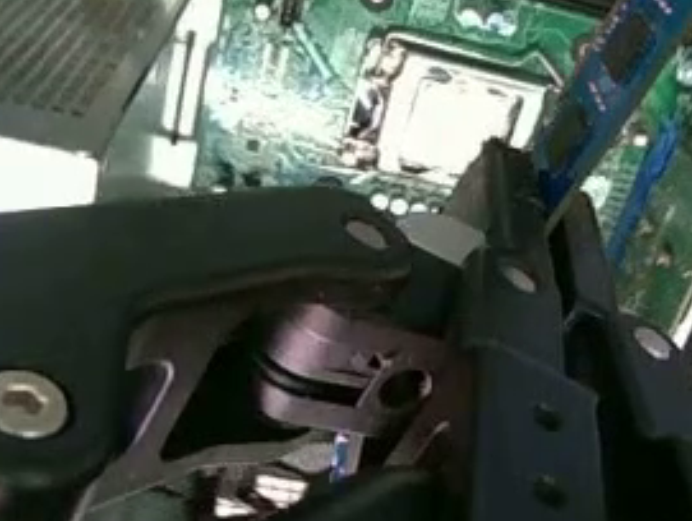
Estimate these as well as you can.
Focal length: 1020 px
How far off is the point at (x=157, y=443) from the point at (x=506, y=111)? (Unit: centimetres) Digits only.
27.3
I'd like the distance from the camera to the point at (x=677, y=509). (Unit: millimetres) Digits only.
95
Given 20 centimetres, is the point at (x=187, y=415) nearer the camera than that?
yes
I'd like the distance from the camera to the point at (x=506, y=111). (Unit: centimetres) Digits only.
35.5
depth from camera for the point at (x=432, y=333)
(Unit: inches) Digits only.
4.7
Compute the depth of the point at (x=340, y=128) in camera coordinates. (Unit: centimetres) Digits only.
36.5
